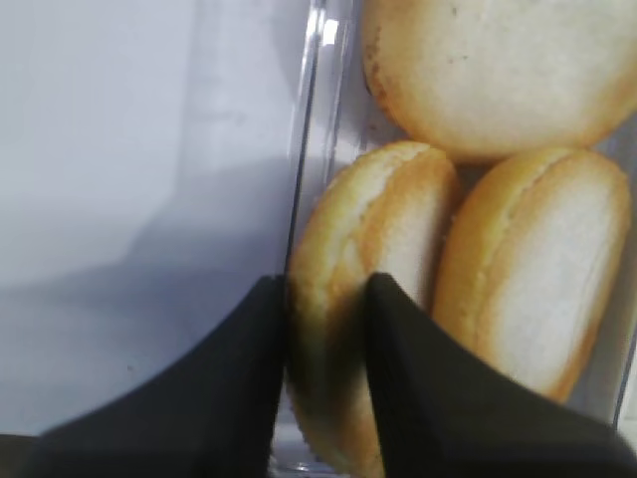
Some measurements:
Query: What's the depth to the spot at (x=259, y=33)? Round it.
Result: roughly 17 cm
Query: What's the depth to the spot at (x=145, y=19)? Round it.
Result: roughly 17 cm
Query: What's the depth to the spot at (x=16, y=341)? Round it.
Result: roughly 18 cm
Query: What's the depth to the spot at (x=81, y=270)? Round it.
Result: roughly 18 cm
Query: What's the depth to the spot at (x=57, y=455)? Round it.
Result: roughly 5 cm
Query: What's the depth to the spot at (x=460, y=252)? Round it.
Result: roughly 14 cm
